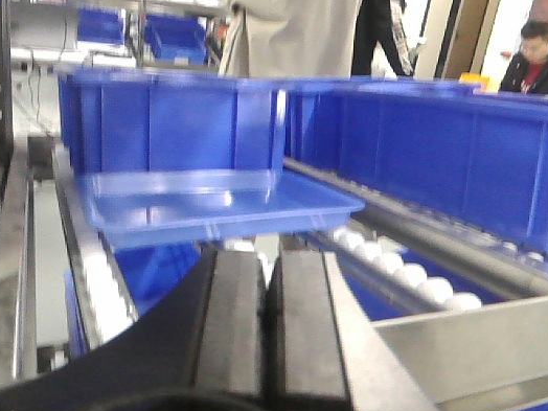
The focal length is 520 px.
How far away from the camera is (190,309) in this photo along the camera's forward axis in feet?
0.29

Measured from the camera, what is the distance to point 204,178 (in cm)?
78.5

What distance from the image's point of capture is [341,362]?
0.262 ft

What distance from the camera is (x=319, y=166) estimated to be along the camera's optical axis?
100.2 cm

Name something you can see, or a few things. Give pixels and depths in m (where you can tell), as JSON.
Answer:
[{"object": "blue tray", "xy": [218, 203], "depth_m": 0.703}, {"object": "longer deep bin", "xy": [457, 163], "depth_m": 0.743}, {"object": "light coat", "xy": [295, 9]}, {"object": "deep blue bin", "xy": [169, 126], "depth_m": 0.751}]

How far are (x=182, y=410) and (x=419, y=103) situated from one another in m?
0.78

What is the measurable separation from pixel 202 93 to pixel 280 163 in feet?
0.59

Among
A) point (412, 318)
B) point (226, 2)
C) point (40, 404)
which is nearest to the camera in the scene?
point (40, 404)

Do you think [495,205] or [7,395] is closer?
[7,395]

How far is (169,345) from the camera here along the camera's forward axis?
0.08 metres

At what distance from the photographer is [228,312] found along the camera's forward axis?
3.47 inches

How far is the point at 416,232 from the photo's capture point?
27.22 inches

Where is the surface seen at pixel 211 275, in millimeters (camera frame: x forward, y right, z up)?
(100, -12, -13)

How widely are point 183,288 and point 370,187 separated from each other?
82.8cm

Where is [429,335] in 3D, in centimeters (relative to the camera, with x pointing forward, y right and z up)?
(39.8, 11.5, -9.6)

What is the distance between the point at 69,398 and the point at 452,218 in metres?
0.75

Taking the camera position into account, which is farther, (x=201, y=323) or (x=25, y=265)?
(x=25, y=265)

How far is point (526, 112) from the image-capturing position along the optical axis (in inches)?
25.11
